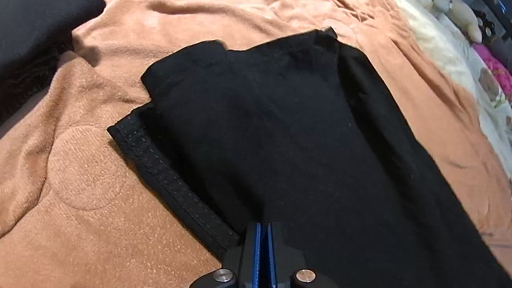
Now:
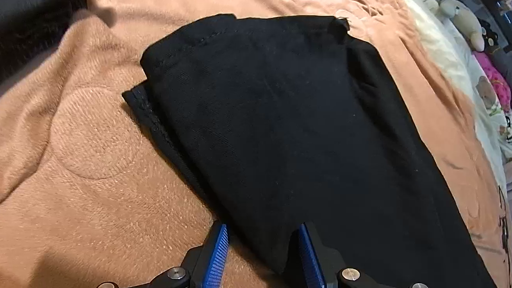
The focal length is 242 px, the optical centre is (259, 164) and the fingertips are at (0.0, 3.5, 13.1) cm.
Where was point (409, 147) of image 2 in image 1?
[404, 151]
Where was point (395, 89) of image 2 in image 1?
[388, 94]
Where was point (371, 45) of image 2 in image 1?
[360, 52]
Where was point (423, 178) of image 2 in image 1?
[422, 182]
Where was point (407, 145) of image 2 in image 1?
[403, 150]
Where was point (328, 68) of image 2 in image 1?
[317, 82]
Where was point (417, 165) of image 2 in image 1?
[415, 169]
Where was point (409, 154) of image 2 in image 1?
[404, 159]
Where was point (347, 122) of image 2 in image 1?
[339, 133]
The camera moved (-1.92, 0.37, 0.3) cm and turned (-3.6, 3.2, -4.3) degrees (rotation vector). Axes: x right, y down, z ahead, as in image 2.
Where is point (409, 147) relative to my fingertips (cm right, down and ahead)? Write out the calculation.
Match in image 1: (404, 151)
Lens distortion: too large to triangulate
Depth: about 19.0 cm
Right of the camera: about 13.7 cm
Down from the camera: about -1.6 cm
From the fingertips = (right, down, depth) - fingertips = (13.7, -1.6, 19.0) - (0.0, 3.5, 13.1) = (13.7, -5.1, 5.9) cm
Would closing now pinch that exact spot? no
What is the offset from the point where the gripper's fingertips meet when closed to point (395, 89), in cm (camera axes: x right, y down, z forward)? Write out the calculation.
Match in image 1: (388, 94)
Lens distortion: too large to triangulate
Depth: about 21.5 cm
Right of the camera: about 14.2 cm
Down from the camera: about -7.9 cm
From the fingertips = (right, down, depth) - fingertips = (14.2, -7.9, 21.5) - (0.0, 3.5, 13.1) = (14.2, -11.4, 8.4) cm
Would closing now pinch that exact spot? no
